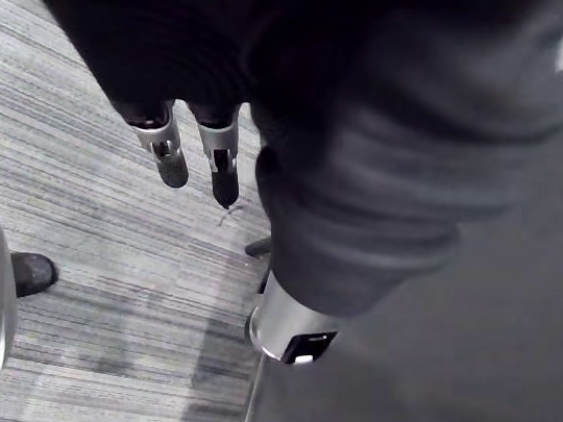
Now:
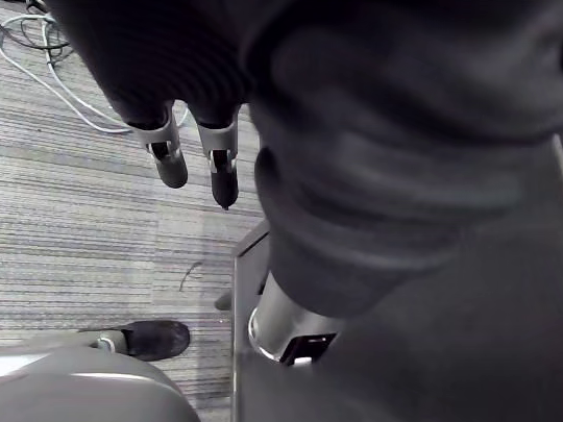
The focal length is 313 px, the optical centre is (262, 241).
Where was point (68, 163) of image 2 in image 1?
hidden
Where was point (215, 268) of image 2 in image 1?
[253, 216]
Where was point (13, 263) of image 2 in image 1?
[82, 149]
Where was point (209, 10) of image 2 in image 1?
on the gripper
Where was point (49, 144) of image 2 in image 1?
hidden
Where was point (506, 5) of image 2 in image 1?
on the gripper
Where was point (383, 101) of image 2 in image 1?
on the gripper
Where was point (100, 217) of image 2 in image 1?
hidden
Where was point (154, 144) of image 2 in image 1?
on the gripper
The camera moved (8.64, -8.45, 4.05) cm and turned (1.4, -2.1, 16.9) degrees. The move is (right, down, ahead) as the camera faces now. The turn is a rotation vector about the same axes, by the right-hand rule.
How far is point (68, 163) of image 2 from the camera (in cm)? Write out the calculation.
Same point in image 1: hidden, so can't triangulate
Depth by eye ≈ 56.3 cm
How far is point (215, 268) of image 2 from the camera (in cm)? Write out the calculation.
Same point in image 1: (253, 216)
Lens distortion: small
Without the rotation = (253, 216) rotated by (-1.4, 2.1, -16.9) degrees = (259, 226)
Shift in x = 259 - 215 = 44 px
Pixels from centre = 259 - 262 = -3 px
Depth = (focal length * move right - pixels from centre * move ahead) / shift = (313 * 8.64 - (-3) * 4.05) / 44 = (2704.32 - (-12.15)) / 44 = 2716.47 / 44 = 61.7 cm
